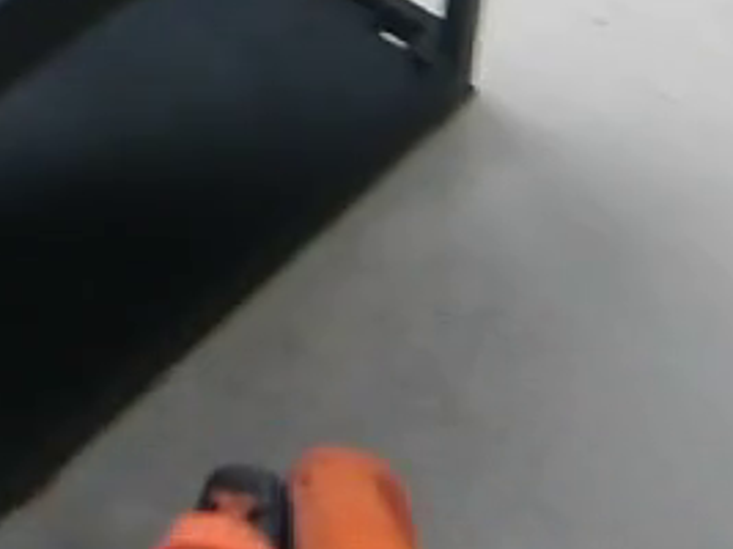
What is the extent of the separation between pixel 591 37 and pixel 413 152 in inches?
3.33

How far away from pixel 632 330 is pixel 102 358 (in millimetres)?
161

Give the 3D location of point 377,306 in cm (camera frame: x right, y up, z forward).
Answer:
(0.3, -1.0, 42.6)

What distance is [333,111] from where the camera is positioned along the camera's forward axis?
17.18 inches

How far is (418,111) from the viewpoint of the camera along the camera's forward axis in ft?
1.464

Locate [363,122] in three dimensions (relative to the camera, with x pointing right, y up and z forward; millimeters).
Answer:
(-1, 49, 436)

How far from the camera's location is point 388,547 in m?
0.099

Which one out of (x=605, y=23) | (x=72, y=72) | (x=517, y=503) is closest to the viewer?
(x=517, y=503)

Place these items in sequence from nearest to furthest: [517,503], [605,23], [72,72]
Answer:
[517,503] → [72,72] → [605,23]

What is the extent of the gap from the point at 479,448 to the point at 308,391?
0.053 meters

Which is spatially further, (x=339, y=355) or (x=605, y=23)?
(x=605, y=23)

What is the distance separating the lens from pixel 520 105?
0.473 metres

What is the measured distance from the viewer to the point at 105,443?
0.397 metres

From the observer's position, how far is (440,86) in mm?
450

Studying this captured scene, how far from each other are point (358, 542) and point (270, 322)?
0.324 meters

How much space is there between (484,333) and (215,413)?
0.086 metres

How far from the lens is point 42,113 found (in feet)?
1.419

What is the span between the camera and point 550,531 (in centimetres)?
38.5

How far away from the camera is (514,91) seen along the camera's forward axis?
1.561 ft

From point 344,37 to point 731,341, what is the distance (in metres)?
0.159

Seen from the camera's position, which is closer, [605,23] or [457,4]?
[457,4]

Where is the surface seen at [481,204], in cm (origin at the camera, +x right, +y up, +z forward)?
(3.8, 2.3, 44.8)
